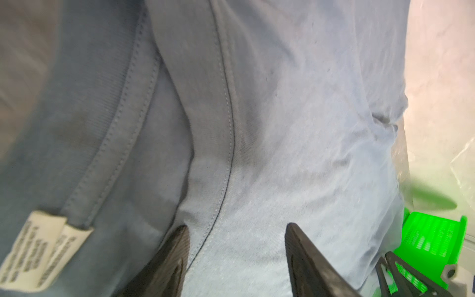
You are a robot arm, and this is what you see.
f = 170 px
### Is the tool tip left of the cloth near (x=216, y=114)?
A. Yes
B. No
B

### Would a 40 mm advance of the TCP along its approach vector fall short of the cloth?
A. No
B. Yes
A

